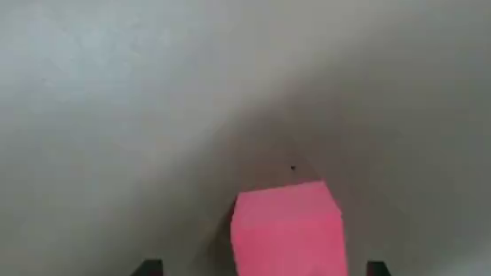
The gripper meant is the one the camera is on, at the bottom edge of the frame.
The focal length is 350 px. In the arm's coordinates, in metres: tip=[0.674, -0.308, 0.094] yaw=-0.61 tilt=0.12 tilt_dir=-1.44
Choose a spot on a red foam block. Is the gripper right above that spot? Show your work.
Red foam block: at (290, 249)
Going straight down, the gripper lands at: (266, 236)
Error right in the picture ~ 0.013 m
Error up in the picture ~ -0.008 m
Picture right, in the arm's axes = (cos(yaw), sin(yaw)) = (cos(-0.61), sin(-0.61)) = (0.820, -0.573)
Picture up, in the arm's axes = (-sin(yaw), cos(yaw)) = (0.573, 0.820)
Move = error right * picture right + error up * picture up = 0.013 * (0.820, -0.573) + (-0.008) * (0.573, 0.820) = (0.006, -0.014) m
Target = tip + move = (0.674, -0.308) + (0.006, -0.014) = (0.680, -0.322) m
Length of the move = sqrt(0.006**2 + (-0.014)**2) = 0.015 m
Lined up (within 0.02 m)? 0.015 < 0.02, so yes
